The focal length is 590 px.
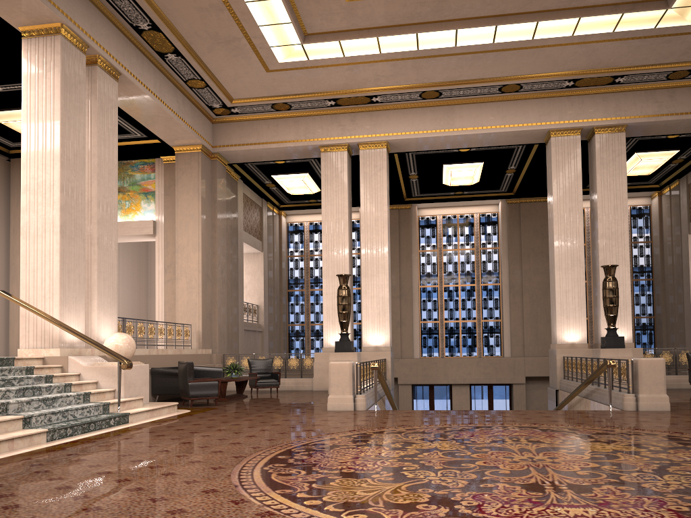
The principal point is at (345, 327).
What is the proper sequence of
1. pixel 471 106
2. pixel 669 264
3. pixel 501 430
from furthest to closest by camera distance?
1. pixel 669 264
2. pixel 471 106
3. pixel 501 430

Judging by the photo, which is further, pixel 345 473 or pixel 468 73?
pixel 468 73

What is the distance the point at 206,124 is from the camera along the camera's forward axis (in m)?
15.5

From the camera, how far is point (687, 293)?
18698mm

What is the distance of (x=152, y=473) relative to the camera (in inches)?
193

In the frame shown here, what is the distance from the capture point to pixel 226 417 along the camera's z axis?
9.10 m

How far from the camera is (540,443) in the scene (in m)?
6.18

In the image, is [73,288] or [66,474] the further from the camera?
[73,288]

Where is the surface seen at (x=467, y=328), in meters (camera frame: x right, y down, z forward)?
(4.51, 0.03, 22.01)

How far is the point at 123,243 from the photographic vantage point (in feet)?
73.2

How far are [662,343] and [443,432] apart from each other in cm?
1648

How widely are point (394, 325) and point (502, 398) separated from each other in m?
4.66

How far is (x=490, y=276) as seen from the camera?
864 inches

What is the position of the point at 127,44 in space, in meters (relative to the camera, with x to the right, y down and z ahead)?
(-4.23, -5.49, 11.52)

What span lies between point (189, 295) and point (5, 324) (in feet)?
17.6

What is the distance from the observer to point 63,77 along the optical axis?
970 centimetres

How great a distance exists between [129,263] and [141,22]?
12767 mm

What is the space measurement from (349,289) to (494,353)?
31.8 feet

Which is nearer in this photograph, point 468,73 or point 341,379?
point 341,379

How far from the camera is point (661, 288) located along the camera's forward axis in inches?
803

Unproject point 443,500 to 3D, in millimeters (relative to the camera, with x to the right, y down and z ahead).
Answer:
(642, 1136, 3889)

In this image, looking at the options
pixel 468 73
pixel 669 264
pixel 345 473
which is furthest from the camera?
pixel 669 264

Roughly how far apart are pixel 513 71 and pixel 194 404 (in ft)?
33.4
